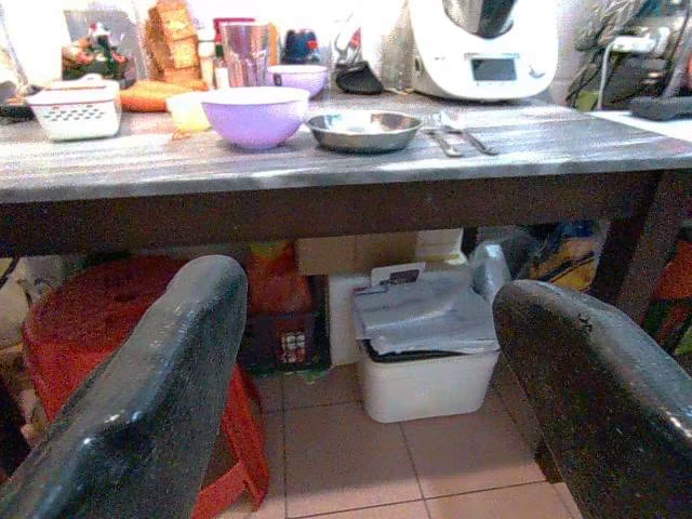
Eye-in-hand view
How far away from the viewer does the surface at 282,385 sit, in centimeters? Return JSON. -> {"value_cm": 117.4}
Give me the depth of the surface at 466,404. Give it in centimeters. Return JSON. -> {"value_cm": 107.8}
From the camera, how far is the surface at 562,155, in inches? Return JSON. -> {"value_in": 21.3}
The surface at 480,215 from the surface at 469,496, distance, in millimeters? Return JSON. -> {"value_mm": 652}
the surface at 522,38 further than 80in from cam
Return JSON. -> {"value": false}
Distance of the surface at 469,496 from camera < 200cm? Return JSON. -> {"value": true}
